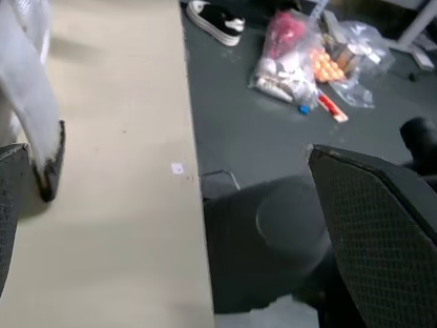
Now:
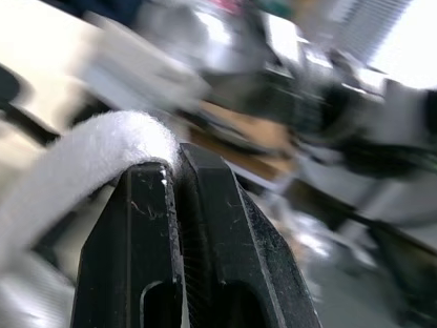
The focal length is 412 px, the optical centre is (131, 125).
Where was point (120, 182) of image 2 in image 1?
on the gripper
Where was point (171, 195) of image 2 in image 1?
on the gripper
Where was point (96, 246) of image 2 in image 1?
on the gripper
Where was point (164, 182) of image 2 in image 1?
on the gripper
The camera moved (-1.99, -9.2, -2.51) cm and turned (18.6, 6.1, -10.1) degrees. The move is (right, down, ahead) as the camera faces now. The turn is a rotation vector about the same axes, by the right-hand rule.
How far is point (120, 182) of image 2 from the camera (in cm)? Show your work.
In image 1: it moves with the camera, so can't triangulate
Depth: about 7.2 cm
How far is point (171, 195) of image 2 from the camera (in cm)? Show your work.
In image 1: it moves with the camera, so can't triangulate
Depth: about 6.9 cm
